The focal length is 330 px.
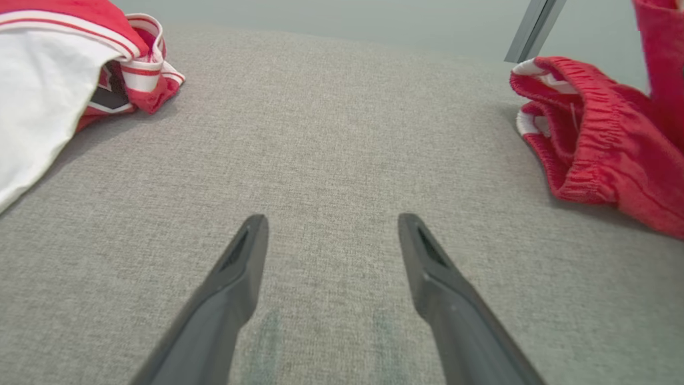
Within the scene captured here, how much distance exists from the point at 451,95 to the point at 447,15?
43.5 centimetres

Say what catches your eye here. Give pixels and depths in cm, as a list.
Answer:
- garment (607,145): 17.0 cm

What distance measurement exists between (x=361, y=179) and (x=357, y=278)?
6.5 cm

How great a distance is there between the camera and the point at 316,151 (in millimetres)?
211

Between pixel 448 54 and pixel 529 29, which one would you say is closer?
pixel 448 54

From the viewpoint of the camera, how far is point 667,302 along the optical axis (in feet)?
0.521

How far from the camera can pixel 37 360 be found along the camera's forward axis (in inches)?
4.72

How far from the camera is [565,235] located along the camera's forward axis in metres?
0.182

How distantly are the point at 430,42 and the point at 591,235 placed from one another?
0.576 metres

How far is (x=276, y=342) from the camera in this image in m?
0.133

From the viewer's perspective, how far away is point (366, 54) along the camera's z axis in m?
0.349

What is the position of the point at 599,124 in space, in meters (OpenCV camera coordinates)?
(0.137, -0.036, 0.170)

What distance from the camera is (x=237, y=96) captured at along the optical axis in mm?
250

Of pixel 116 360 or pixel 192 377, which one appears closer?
pixel 192 377

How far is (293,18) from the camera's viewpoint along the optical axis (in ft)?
2.106

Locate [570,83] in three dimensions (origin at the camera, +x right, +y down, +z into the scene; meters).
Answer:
(0.139, -0.066, 0.195)

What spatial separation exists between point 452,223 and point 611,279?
0.285 ft
